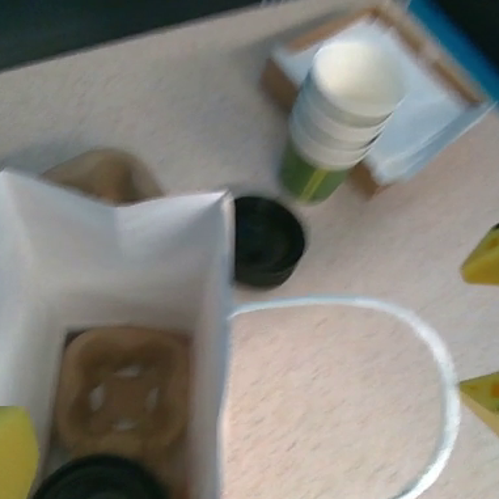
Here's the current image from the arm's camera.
The paper bag at pixel 101,249 doesn't move, so does the brown cup carrier at pixel 121,404 have to travel farther from the camera or closer to the camera to get to it?
Closer.
Quick one: is the paper bag at pixel 101,249 right or left of the gripper in the frame?
Left.
is the brown cup carrier at pixel 121,404 left of the gripper?
Yes.
To bring the paper bag at pixel 101,249 over to the brown cup carrier at pixel 121,404, does the robot need to move it down or up in the image?
Down.
